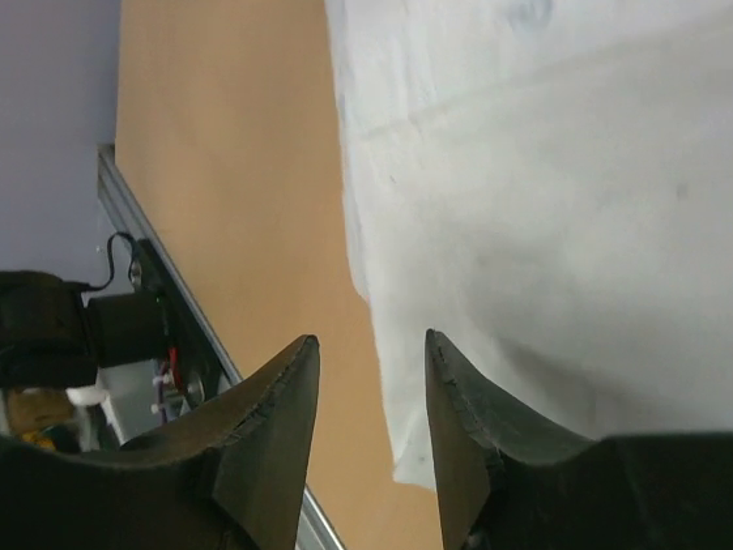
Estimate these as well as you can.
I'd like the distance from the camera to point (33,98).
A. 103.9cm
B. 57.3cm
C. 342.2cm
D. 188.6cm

B

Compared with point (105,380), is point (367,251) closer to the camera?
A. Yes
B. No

A

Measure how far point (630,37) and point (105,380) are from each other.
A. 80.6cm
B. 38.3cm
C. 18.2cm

A

